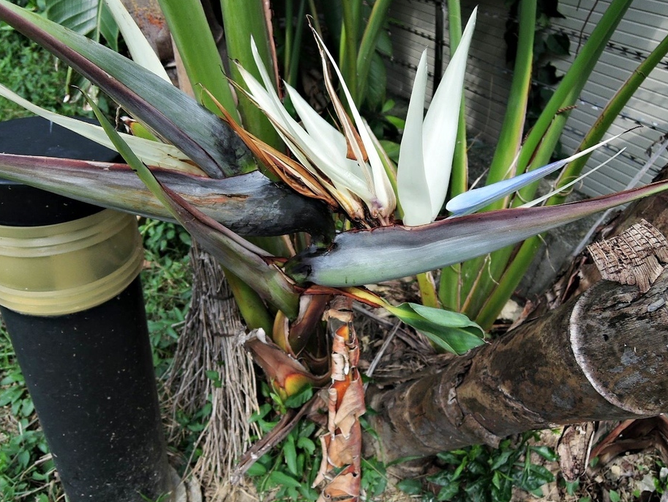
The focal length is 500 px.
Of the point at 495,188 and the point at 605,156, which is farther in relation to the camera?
the point at 605,156

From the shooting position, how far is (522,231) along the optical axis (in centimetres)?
54

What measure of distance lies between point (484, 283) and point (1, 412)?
138cm

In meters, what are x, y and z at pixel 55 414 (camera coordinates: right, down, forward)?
(-0.50, 0.29, 0.90)

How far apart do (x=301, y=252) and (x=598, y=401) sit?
0.43 meters

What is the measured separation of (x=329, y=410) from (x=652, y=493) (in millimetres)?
925

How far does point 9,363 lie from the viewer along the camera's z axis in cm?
154

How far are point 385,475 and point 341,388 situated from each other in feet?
1.50

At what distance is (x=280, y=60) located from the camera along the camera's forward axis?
161cm

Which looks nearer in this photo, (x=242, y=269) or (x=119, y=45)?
(x=242, y=269)

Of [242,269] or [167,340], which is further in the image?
[167,340]

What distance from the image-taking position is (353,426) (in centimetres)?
95

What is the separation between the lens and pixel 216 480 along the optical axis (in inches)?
49.7

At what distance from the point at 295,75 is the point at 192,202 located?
2.54ft

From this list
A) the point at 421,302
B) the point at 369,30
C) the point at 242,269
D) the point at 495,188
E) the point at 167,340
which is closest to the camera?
the point at 495,188

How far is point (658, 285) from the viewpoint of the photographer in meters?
0.52

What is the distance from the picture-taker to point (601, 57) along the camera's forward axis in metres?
1.70

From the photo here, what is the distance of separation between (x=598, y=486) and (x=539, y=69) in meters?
1.43

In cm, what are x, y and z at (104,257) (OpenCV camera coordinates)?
(-36, 1, 78)

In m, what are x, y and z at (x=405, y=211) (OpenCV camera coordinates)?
(0.09, -0.05, 0.62)

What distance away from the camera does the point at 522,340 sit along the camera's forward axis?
2.44ft

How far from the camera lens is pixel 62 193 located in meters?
0.60

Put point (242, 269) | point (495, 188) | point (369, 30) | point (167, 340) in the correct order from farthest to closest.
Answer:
point (167, 340), point (369, 30), point (242, 269), point (495, 188)
